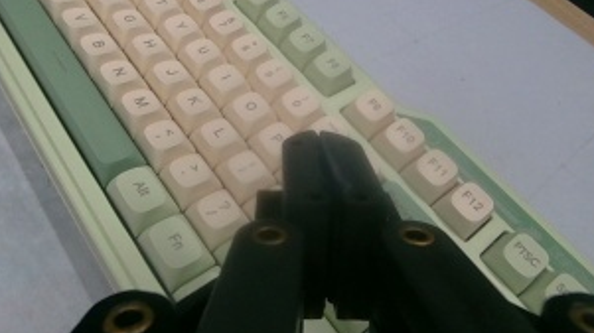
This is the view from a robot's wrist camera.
**Measure the width of the Ctrl key at <180, 259> from the image. I need it in centimeters. Format: JSON**
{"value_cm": 1.6}

**depth of the Ctrl key at <180, 259>
I need it in centimeters. Format: JSON**
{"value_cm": 13.9}

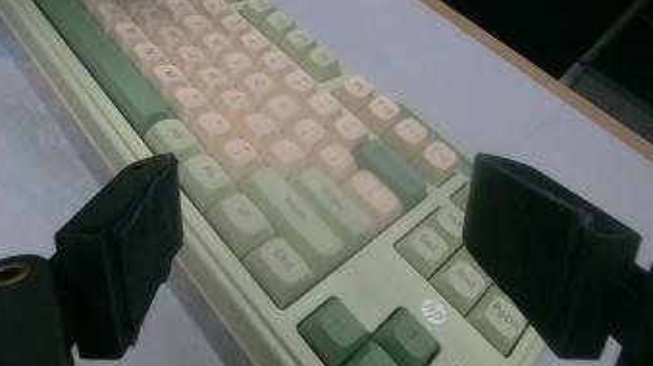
**depth of the green space bar
I need it in centimeters. Format: JSON**
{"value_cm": 18.5}

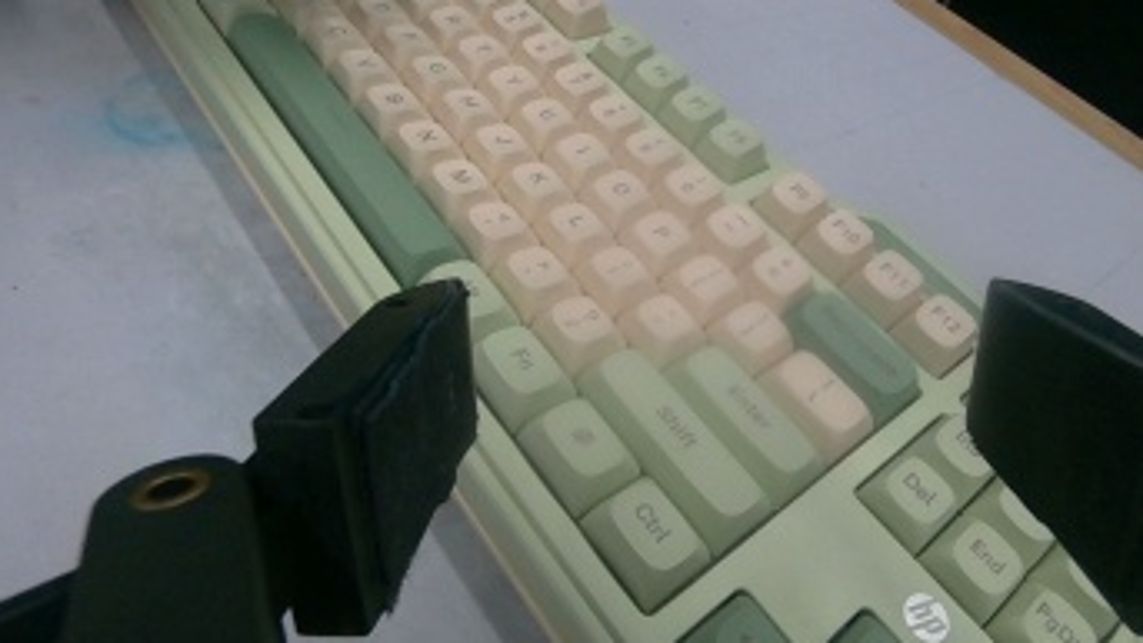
**depth of the green space bar
I need it in centimeters. Format: JSON**
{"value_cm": 17.9}

